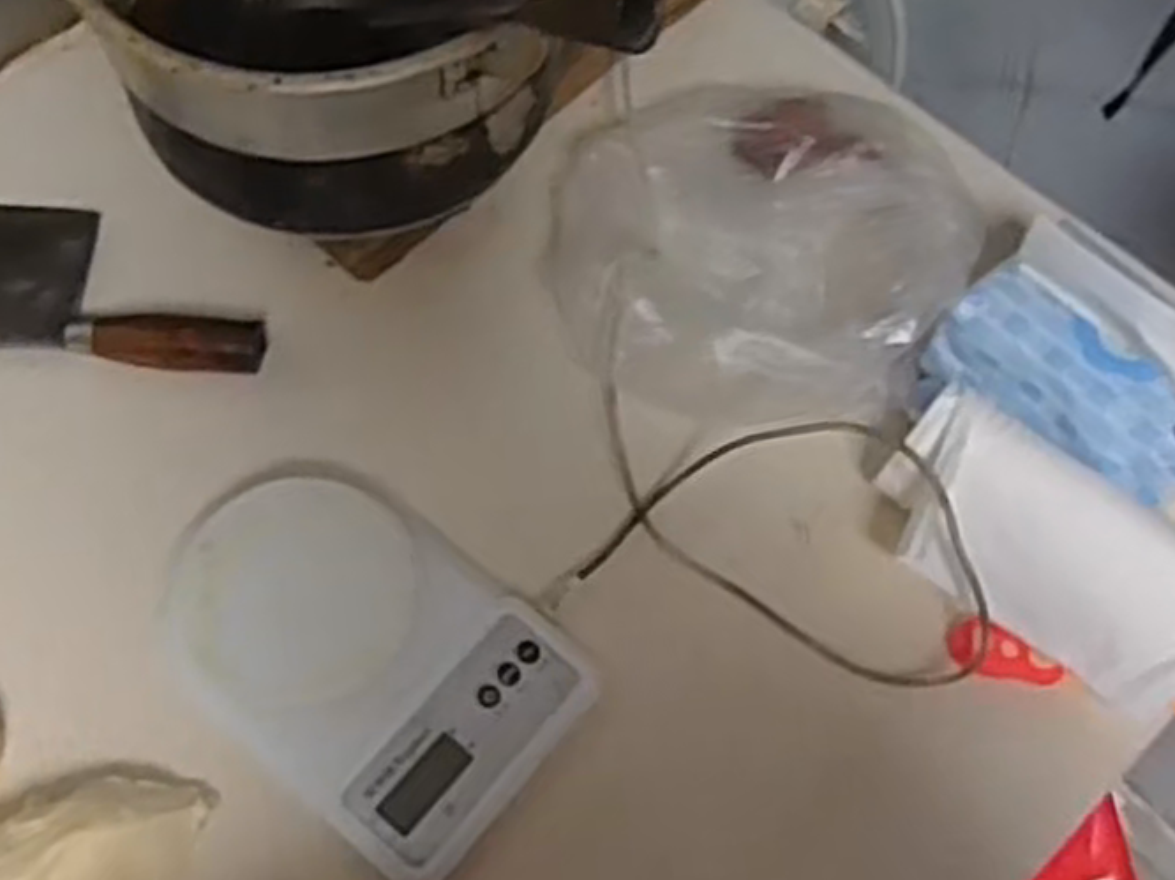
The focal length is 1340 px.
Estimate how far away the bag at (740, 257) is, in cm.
74.2
